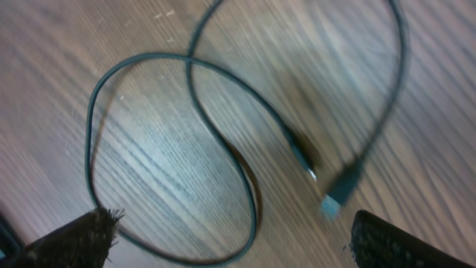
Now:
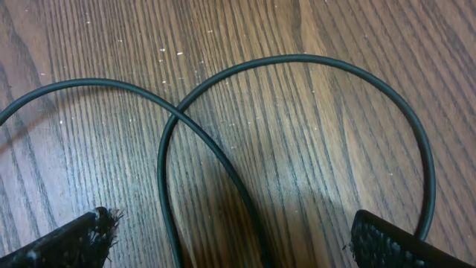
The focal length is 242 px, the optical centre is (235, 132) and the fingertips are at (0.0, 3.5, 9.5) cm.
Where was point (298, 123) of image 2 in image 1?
[280, 26]
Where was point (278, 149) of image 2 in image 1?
[270, 53]
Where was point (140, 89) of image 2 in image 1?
[156, 54]
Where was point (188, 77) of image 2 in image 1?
[185, 27]
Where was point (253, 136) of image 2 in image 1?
[249, 51]
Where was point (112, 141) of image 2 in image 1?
[157, 96]
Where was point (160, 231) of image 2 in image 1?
[212, 141]
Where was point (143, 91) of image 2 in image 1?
[159, 54]
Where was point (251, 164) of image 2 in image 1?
[255, 72]
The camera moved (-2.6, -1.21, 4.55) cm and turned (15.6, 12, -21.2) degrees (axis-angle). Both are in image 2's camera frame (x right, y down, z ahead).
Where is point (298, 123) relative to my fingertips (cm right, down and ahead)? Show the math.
Match in image 1: (280, 26)
Lens distortion: small
With the camera's turn undone = (280, 26) rotated by (-15.6, -12, 21.2) degrees = (249, 110)
Disparity in x = 249 - 298 = -49 px
Pixels from centre = 249 - 235 = 14 px
Depth = (focal length · move right - pixels from centre · move ahead) / disparity = (242 · (-2.6) - 14 · 4.55) / (-49) = (-629.2 - 63.7) / (-49) = -692.9 / (-49) = 14.1 cm
Right of the camera = (x - centre x) · depth / focal length = (298 - 235) · 14.1 / 242 = 3.7 cm
Down from the camera = (y - centre y) · depth / focal length = (123 - 132) · 14.1 / 242 = -0.5 cm
Offset = (right, down, depth) - fingertips = (3.7, -0.5, 14.1) - (0.0, 3.5, 9.5) = (3.7, -4.0, 4.6) cm
Would the fingertips close on that exact spot? no
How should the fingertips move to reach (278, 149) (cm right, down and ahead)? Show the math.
Match in image 1: (270, 53)
Lens distortion: small
With the camera's turn undone = (270, 53) rotated by (-15.6, -12, 21.2) degrees = (232, 129)
Disparity in x = 232 - 278 = -46 px
Pixels from centre = 232 - 235 = -3 px
Depth = (focal length · move right - pixels from centre · move ahead) / disparity = (242 · (-2.6) - (-3) · 4.55) / (-46) = (-629.2 - (-13.65)) / (-46) = -615.55 / (-46) = 13.4 cm
Right of the camera = (x - centre x) · depth / focal length = (278 - 235) · 13.4 / 242 = 2.4 cm
Down from the camera = (y - centre y) · depth / focal length = (149 - 132) · 13.4 / 242 = 0.9 cm
Offset = (right, down, depth) - fingertips = (2.4, 0.9, 13.4) - (0.0, 3.5, 9.5) = (2.4, -2.6, 3.9) cm
Would the fingertips close on that exact spot? no
